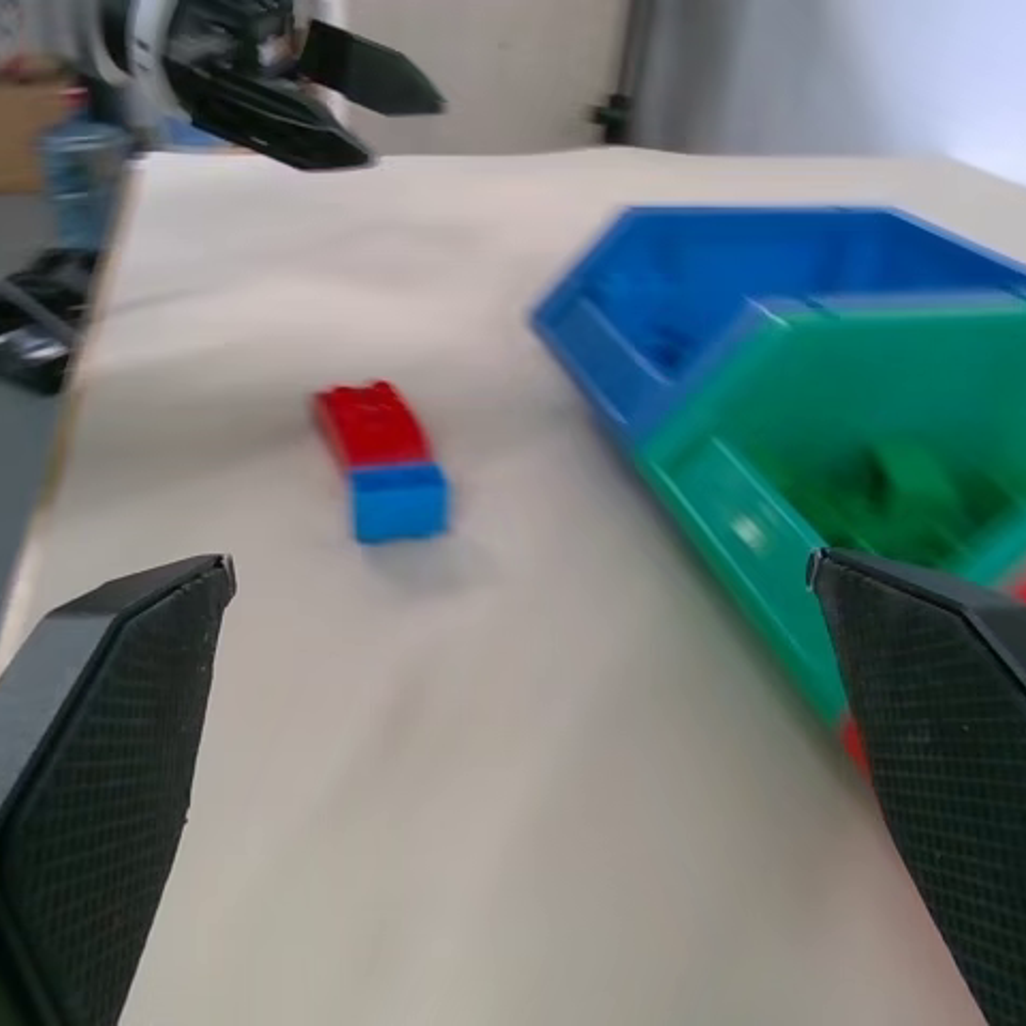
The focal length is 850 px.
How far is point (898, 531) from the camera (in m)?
0.272
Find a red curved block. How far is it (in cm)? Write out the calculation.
Position in the image: (372, 428)
Edges: (324, 433), (417, 420)
Apparent size = √((417 − 324)² + (433 − 420)²) = 94 px
Actual size ≈ 3.6 cm
Distance from the camera = focal length × actual size ÷ apparent size = 850 × 3.6 ÷ 94 = 32.6 cm
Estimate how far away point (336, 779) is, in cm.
20.8
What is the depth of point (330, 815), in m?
0.200
